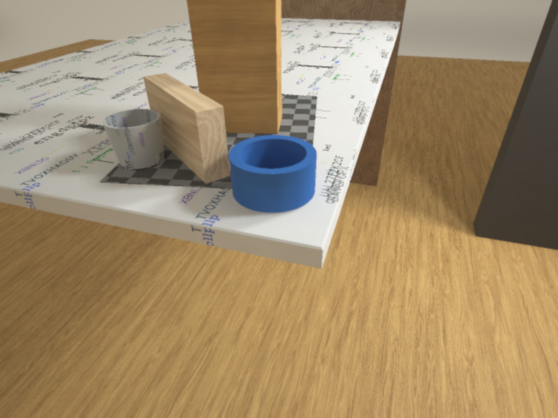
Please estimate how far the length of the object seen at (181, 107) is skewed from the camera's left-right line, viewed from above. 55 deg
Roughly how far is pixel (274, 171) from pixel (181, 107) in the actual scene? 0.15 metres
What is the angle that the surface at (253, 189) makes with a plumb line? 0 deg
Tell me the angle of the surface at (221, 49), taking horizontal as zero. 90 deg
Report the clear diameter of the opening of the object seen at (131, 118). 0.06 metres
